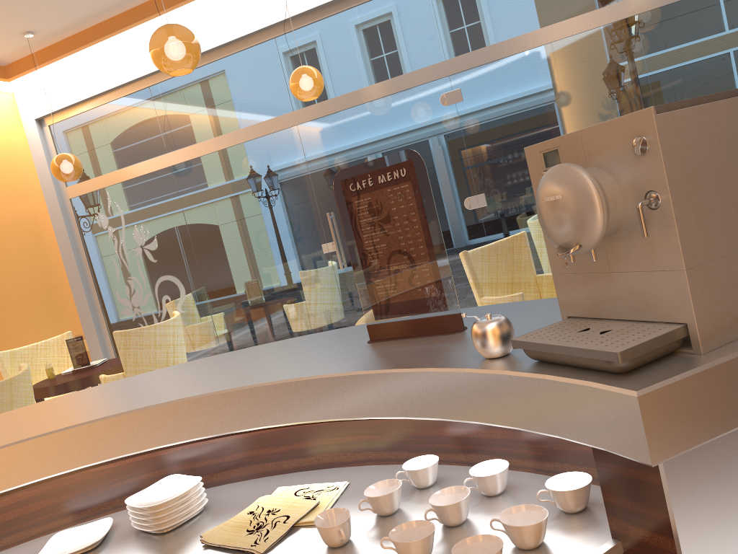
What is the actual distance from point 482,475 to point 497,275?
3657 millimetres

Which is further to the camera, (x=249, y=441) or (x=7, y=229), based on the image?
(x=7, y=229)

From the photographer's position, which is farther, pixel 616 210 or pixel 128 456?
pixel 128 456

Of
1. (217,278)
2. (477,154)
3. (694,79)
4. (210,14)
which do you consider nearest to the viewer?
(694,79)

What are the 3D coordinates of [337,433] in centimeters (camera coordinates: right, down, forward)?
(-8, 38, 154)

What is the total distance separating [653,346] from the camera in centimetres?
85

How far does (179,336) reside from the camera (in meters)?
5.40

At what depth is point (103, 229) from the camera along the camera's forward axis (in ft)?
25.1

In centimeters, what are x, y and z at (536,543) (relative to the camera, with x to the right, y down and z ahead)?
(26, 42, 100)

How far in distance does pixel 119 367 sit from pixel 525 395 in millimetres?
5266

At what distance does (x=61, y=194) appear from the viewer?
25.5ft

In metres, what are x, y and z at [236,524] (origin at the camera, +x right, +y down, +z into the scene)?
(-0.28, 0.52, 1.35)

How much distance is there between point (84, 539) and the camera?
149 cm

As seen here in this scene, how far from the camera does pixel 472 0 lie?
19.0 feet

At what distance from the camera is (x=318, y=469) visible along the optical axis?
5.16ft

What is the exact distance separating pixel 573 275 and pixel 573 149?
8.2 inches

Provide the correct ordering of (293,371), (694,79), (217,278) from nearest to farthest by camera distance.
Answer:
(293,371) → (694,79) → (217,278)

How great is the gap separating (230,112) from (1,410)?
4.01 meters

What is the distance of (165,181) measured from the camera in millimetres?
7241

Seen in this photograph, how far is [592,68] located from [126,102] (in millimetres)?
4986

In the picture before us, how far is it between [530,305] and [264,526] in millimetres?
763

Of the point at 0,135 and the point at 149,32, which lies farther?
the point at 0,135

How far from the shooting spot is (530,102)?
5.75 meters
